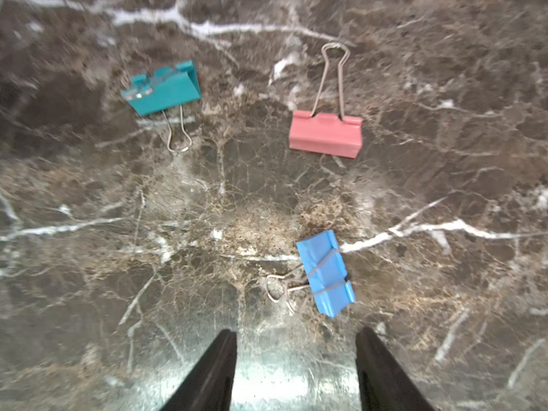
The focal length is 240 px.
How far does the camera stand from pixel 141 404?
0.188 meters

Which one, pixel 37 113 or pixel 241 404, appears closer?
pixel 241 404

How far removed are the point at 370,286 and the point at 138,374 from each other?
188mm

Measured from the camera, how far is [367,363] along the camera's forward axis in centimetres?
7.9

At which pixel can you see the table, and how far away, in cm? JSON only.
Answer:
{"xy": [506, 178], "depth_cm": 16.3}

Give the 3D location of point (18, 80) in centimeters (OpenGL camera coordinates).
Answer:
(-20.9, 9.6, -21.4)

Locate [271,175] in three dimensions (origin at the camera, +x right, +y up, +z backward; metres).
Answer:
(-0.001, 0.022, -0.184)

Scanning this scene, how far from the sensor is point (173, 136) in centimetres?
19.5

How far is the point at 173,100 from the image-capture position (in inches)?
7.40

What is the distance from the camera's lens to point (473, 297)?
16.2 centimetres

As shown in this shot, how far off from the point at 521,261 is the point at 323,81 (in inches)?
7.58

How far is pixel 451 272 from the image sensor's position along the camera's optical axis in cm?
16.5

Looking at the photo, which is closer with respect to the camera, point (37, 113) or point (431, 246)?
point (431, 246)

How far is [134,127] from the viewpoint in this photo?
199mm

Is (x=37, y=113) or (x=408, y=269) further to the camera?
(x=37, y=113)

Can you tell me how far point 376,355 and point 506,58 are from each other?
0.228 m

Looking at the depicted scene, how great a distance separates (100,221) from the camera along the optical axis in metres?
0.199

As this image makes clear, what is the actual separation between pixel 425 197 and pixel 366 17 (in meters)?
0.139
